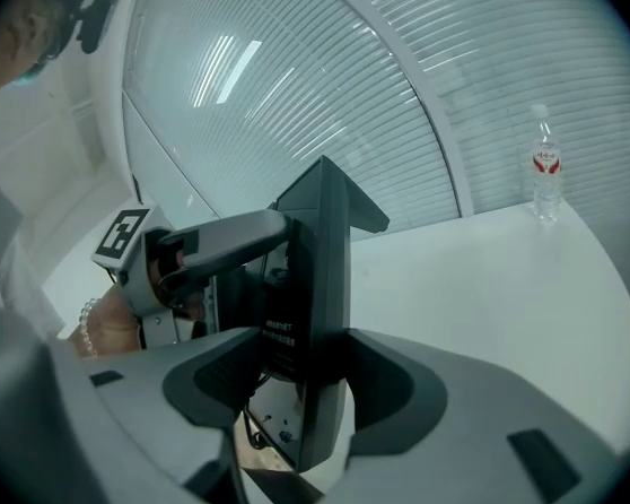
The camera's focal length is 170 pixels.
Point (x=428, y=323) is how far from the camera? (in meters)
about 0.267 metres
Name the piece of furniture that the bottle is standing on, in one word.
Table
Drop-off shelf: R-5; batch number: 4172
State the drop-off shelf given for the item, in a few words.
Shelf R-5
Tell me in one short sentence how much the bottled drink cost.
I can't tell the drink's price from the photo.
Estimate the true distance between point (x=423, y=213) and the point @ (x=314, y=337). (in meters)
about 0.515 metres
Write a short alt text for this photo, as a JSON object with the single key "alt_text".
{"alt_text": "Gripper jaws holding a dark device above a white table, with a bottle near window blinds"}
